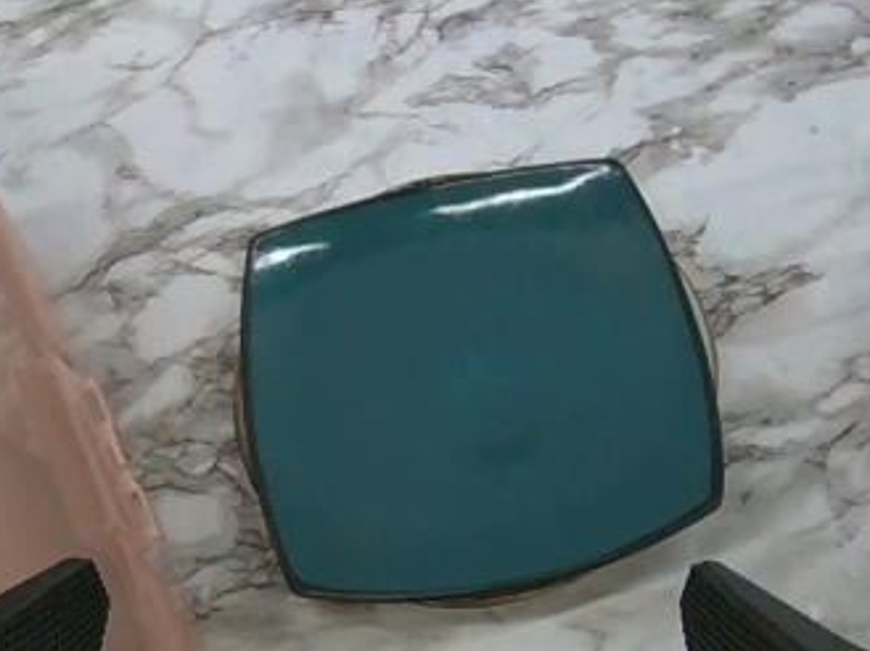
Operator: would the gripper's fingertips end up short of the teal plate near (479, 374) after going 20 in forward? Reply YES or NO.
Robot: NO.
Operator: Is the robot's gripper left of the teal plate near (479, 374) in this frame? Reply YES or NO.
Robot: YES.
